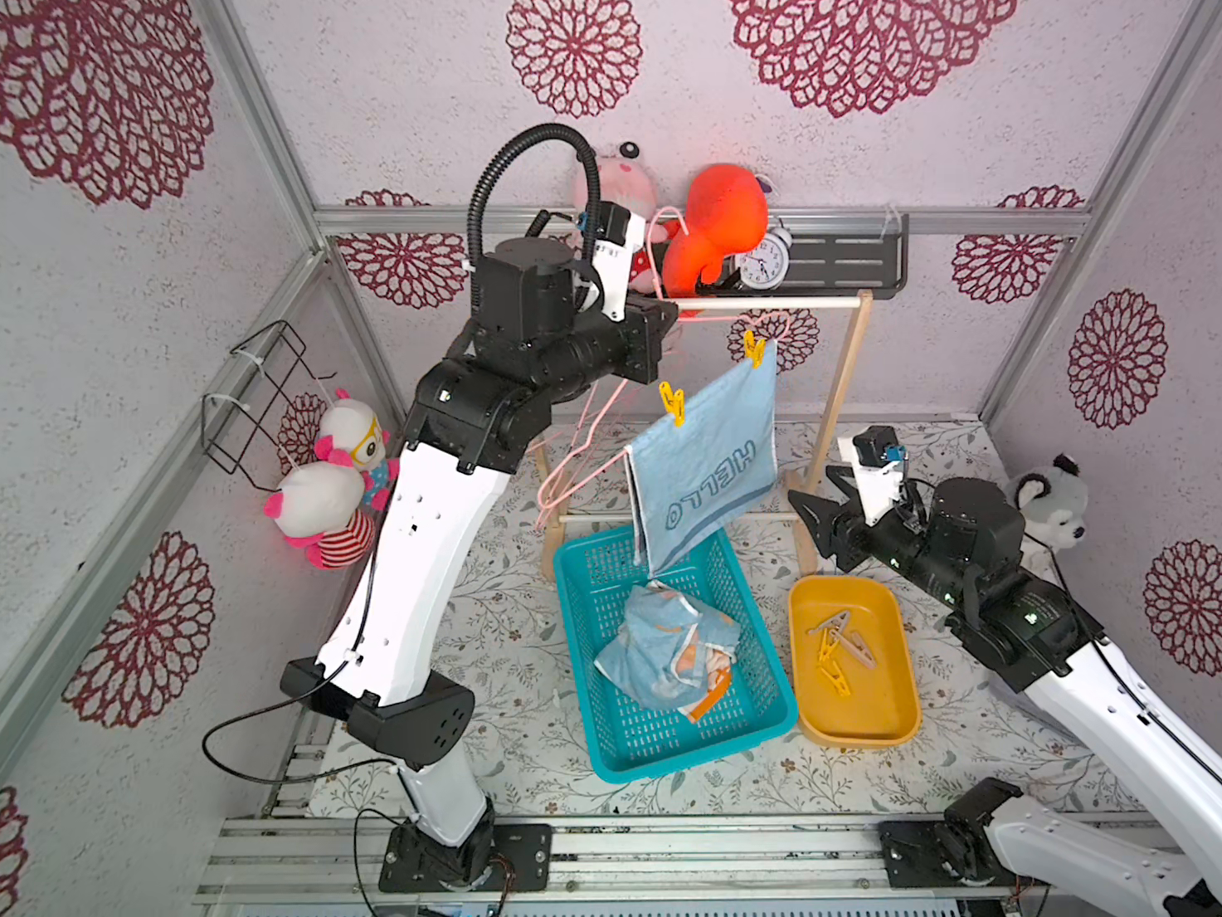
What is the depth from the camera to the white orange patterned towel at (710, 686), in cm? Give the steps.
Edge pixels: (695, 722), (724, 650)
Real size ~ 10.7 cm
Size in pixels = sqrt((724 - 695)**2 + (722 - 650)**2) = 78 px
Focal length ~ 620 px
Distance = focal length * real size / size in pixels = 620 * 10.7 / 78 = 85.1 cm
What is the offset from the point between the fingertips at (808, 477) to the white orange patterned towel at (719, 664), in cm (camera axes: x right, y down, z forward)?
-8.1, 26.9, 20.8
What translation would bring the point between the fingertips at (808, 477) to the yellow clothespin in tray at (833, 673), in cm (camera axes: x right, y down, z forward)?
8.3, 28.3, 21.0
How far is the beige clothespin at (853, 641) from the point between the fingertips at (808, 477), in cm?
36.1
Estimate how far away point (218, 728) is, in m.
0.416
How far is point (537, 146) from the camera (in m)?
0.407
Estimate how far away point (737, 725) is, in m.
0.863
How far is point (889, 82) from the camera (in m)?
0.822
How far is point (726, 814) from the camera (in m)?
0.792
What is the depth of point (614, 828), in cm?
78.4
